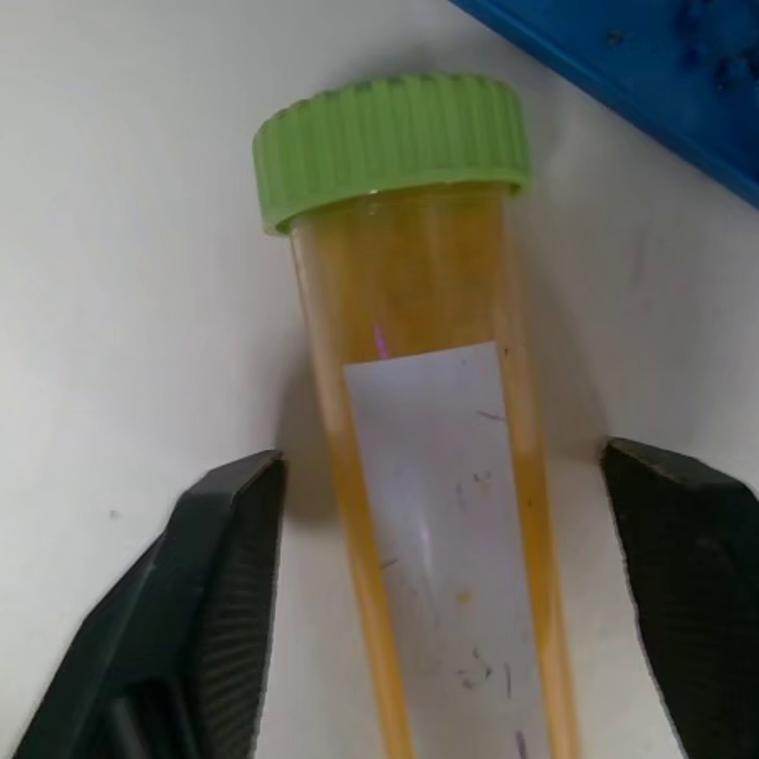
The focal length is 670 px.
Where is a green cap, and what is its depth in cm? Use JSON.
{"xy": [351, 141], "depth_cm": 7.8}
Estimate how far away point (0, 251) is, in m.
0.102
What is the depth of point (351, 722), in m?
0.105
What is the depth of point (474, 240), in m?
0.083
